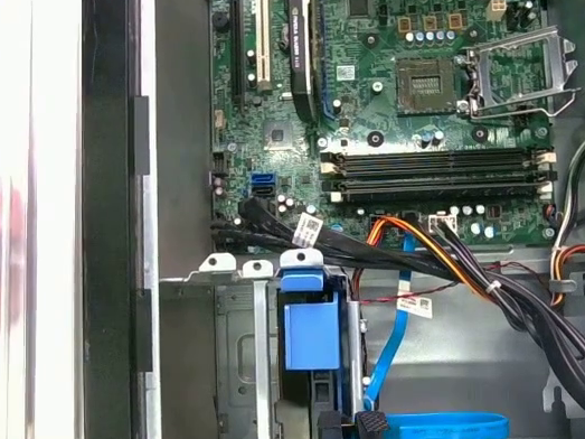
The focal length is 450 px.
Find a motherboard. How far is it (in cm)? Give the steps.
Pixel: (351, 115)
Edge pixels: (213, 116), (547, 116)
Apparent size = 547 - 213 = 334 px
Actual size ≈ 24.3 cm
Depth = focal length × actual size / apparent size = 450 × 24.3 / 334 = 32.7 cm
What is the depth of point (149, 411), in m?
0.17
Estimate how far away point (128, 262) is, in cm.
16.8
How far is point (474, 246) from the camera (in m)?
0.32
